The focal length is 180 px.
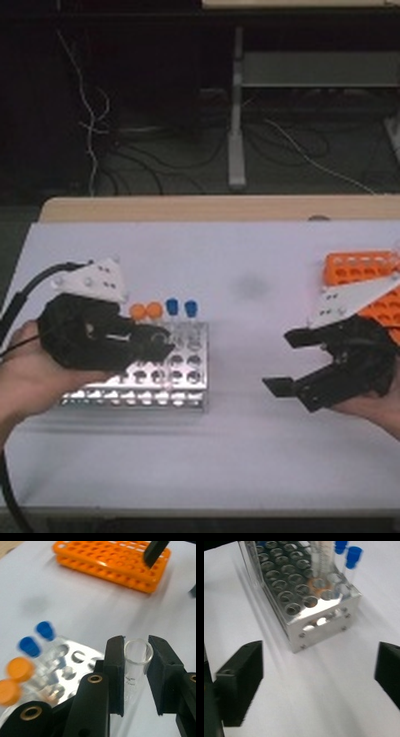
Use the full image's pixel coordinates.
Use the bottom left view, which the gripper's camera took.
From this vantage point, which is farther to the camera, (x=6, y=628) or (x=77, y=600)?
(x=77, y=600)

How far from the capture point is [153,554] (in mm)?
204

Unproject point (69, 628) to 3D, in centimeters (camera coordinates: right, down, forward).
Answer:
(-5.2, -1.9, 33.6)

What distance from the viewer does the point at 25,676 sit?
0.161 metres

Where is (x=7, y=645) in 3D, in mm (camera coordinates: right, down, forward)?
(-153, 10, 321)

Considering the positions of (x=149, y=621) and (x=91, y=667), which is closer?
(x=91, y=667)

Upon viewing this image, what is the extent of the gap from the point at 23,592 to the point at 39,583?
39 mm

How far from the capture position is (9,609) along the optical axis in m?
0.362

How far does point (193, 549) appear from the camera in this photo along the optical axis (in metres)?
0.463

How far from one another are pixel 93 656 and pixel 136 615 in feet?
0.544

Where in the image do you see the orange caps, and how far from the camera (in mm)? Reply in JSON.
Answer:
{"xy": [15, 677], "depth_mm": 157}

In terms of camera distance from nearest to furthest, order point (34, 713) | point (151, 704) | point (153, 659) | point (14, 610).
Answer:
point (34, 713)
point (153, 659)
point (151, 704)
point (14, 610)

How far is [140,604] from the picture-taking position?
0.365 m

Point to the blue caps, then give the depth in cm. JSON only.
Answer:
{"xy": [29, 646], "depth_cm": 17.3}

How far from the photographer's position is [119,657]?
3.27 inches

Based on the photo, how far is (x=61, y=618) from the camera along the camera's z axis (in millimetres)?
348

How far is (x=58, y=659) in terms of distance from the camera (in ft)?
0.733

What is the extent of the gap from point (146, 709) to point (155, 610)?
0.645ft

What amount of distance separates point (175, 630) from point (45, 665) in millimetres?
245
